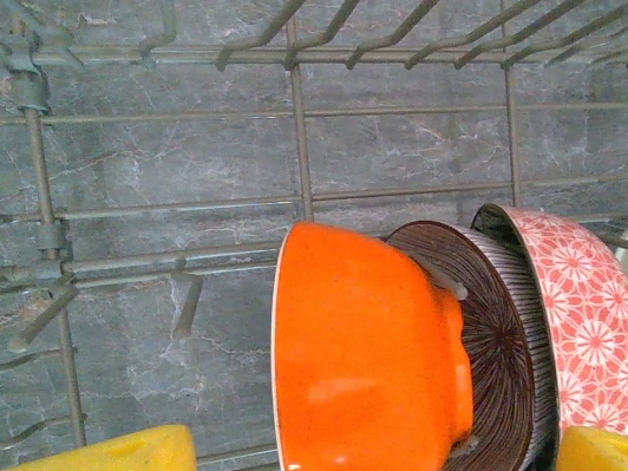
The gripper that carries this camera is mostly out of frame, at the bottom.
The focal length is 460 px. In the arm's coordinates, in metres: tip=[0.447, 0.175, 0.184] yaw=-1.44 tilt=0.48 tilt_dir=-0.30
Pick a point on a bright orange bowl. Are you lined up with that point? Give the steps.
Bright orange bowl: pixel (373, 375)
Going straight down, the gripper lands at: (352, 402)
Gap right in the picture ≈ 0.007 m
Gap up in the picture ≈ 0.006 m
Picture right, in the arm's axes = (cos(yaw), sin(yaw)) = (cos(-1.44), sin(-1.44)) = (0.130, -0.991)
Picture up, in the arm's axes = (-sin(yaw), cos(yaw)) = (0.991, 0.130)
Move = gap right * picture right + gap up * picture up = 0.007 * (0.130, -0.991) + 0.006 * (0.991, 0.130) = (0.007, -0.006) m
Goal = tip + move = (0.447, 0.175) + (0.007, -0.006) = (0.454, 0.169) m
Length of the move = sqrt(0.007^2 + (-0.006)^2) = 0.009 m
Lined up (within 0.02 m)? 0.009 < 0.02, so yes
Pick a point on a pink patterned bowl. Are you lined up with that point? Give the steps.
Pink patterned bowl: pixel (593, 311)
Going straight down, the gripper lands at: (352, 402)
Gap right in the picture ≈ 0.076 m
Gap up in the picture ≈ 0.023 m
Picture right, in the arm's axes = (cos(yaw), sin(yaw)) = (cos(-1.44), sin(-1.44)) = (0.130, -0.991)
Picture up, in the arm's axes = (-sin(yaw), cos(yaw)) = (0.991, 0.130)
Move = gap right * picture right + gap up * picture up = 0.076 * (0.130, -0.991) + 0.023 * (0.991, 0.130) = (0.033, -0.072) m
Goal = tip + move = (0.447, 0.175) + (0.033, -0.072) = (0.480, 0.103) m
Length of the move = sqrt(0.033^2 + (-0.072)^2) = 0.079 m
Lined up (within 0.02 m)? 0.079 >= 0.02, so no
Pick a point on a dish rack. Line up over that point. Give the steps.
Dish rack: pixel (582, 106)
Going straight down, the gripper lands at: (352, 402)
Gap right in the picture ≈ 0.168 m
Gap up in the picture ≈ 0.137 m
Picture right, in the arm's axes = (cos(yaw), sin(yaw)) = (cos(-1.44), sin(-1.44)) = (0.130, -0.991)
Picture up, in the arm's axes = (-sin(yaw), cos(yaw)) = (0.991, 0.130)
Move = gap right * picture right + gap up * picture up = 0.168 * (0.130, -0.991) + 0.137 * (0.991, 0.130) = (0.158, -0.149) m
Goal = tip + move = (0.447, 0.175) + (0.158, -0.149) = (0.605, 0.026) m
Length of the move = sqrt(0.158^2 + (-0.149)^2) = 0.217 m
Lined up before moving (within 0.02 m)? 0.217 >= 0.02, so no
